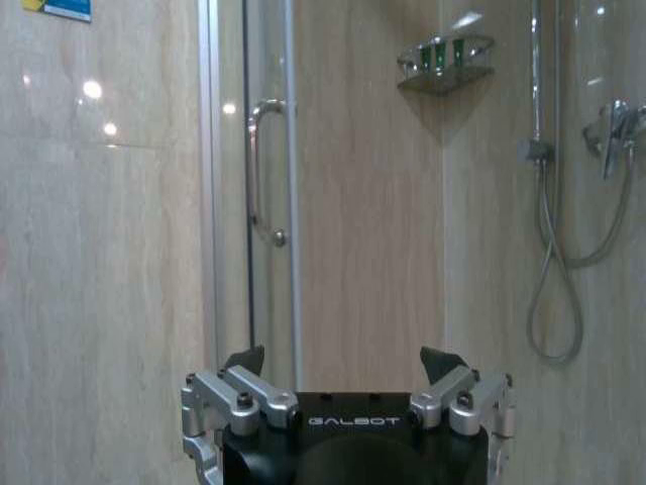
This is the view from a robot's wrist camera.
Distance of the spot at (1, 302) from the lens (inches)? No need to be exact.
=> 27 in.
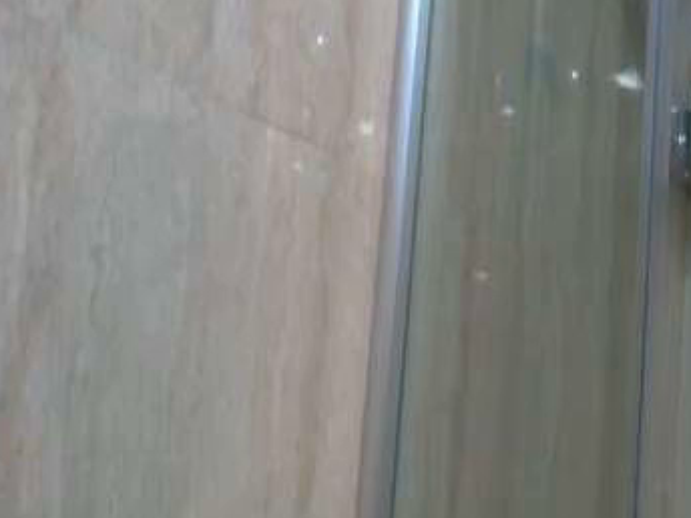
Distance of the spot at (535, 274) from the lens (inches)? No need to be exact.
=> 28 in.
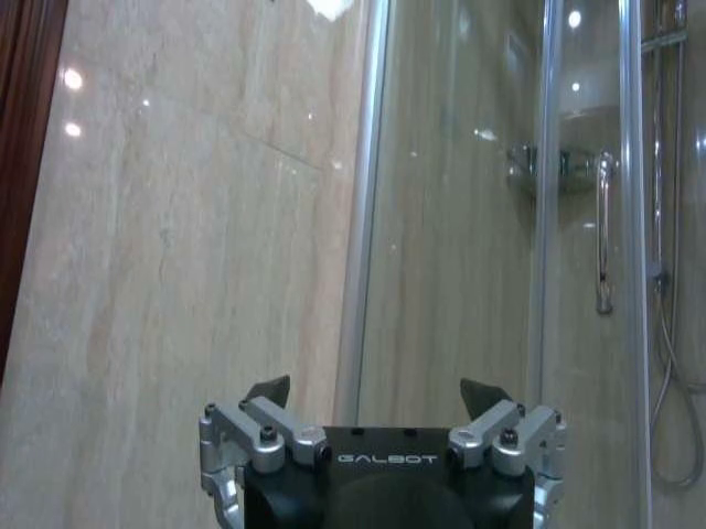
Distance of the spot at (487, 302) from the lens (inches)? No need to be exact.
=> 45 in.
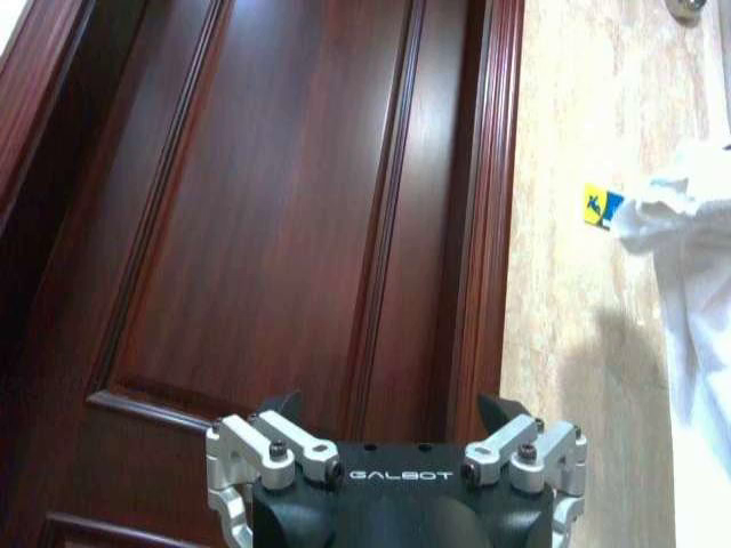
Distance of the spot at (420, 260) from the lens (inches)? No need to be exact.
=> 29 in.
